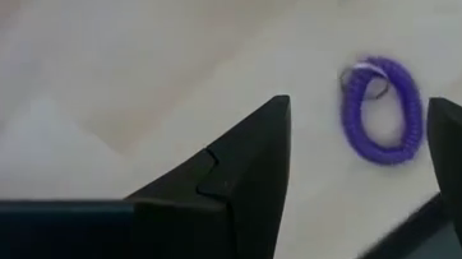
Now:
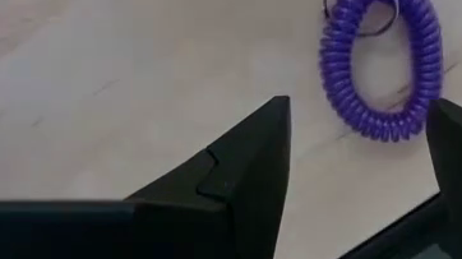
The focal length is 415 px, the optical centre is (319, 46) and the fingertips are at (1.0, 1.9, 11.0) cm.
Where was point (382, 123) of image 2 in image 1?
[385, 154]
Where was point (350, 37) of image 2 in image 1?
[359, 102]
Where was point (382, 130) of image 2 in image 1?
[385, 159]
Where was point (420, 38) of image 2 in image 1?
[406, 98]
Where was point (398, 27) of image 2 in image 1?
[391, 92]
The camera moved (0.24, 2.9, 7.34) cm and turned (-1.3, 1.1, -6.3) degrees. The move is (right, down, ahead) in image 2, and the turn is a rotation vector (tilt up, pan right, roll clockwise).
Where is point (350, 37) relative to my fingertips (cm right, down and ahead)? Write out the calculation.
Same point in image 1: (359, 102)
Lens distortion: small
Without the rotation = (359, 102) rotated by (1.3, -1.1, 6.3) degrees = (345, 96)
Parallax in y = 96 - 37 = 59 px
Pixels from centre = 96 - 46 = 50 px
Depth = (focal length × move down - pixels from centre × move ahead) / parallax = (415 × 2.9 - 50 × 7.34) / 59 = (1203.5 - 367) / 59 = 836.5 / 59 = 14.2 cm
Right of the camera = (x - centre x) × depth / focal length = (350 - 319) × 14.2 / 415 = 1.1 cm
Down from the camera = (y - centre y) × depth / focal length = (37 - 46) × 14.2 / 415 = -0.3 cm
From the fingertips = (right, down, depth) - fingertips = (1.1, -0.3, 14.2) - (1.0, 1.9, 11.0) = (0.1, -2.2, 3.2) cm
If I closed now, would that point be between the fingertips? no
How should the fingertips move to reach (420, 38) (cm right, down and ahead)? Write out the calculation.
Same point in image 1: (406, 98)
Lens distortion: small
Without the rotation = (406, 98) rotated by (1.3, -1.1, 6.3) degrees = (392, 97)
Parallax in y = 97 - 38 = 59 px
Pixels from centre = 97 - 46 = 51 px
Depth = (focal length × move down - pixels from centre × move ahead) / parallax = (415 × 2.9 - 51 × 7.34) / 59 = (1203.5 - 374.34) / 59 = 829.16 / 59 = 14.1 cm
Right of the camera = (x - centre x) × depth / focal length = (420 - 319) × 14.1 / 415 = 3.4 cm
Down from the camera = (y - centre y) × depth / focal length = (38 - 46) × 14.1 / 415 = -0.3 cm
From the fingertips = (right, down, depth) - fingertips = (3.4, -0.3, 14.1) - (1.0, 1.9, 11.0) = (2.4, -2.2, 3.1) cm
If I closed now, would that point be between the fingertips? no
